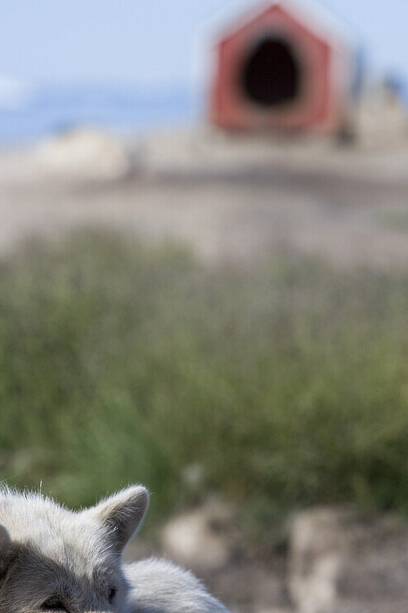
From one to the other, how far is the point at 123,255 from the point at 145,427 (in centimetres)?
697

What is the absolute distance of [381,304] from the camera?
41.2ft

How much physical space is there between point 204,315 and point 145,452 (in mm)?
2843

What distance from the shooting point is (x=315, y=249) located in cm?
1777

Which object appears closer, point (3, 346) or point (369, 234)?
point (3, 346)

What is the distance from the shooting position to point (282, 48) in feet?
121

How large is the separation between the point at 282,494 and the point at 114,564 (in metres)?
5.74

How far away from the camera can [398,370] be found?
957 cm

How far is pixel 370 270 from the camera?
15.0 metres

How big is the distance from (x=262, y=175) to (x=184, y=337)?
17225 mm

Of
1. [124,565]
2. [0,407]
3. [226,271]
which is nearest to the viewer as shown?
[124,565]

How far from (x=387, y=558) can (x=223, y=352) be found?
2.72m

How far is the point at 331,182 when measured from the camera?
2793cm

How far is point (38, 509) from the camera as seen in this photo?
342 cm

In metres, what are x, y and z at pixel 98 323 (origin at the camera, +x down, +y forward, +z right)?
(0.19, 11.22, -1.19)

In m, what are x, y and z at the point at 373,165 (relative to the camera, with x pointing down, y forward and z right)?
(-4.38, 31.14, 5.25)

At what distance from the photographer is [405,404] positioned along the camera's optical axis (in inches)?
359

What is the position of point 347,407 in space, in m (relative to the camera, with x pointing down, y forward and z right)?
(0.91, 9.09, 1.31)

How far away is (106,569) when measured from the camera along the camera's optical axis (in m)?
3.31

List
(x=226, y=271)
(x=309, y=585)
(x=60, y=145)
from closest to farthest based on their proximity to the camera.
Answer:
(x=309, y=585)
(x=226, y=271)
(x=60, y=145)

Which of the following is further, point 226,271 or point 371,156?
point 371,156

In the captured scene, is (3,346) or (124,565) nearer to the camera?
(124,565)

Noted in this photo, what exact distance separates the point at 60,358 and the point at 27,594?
24.6 ft
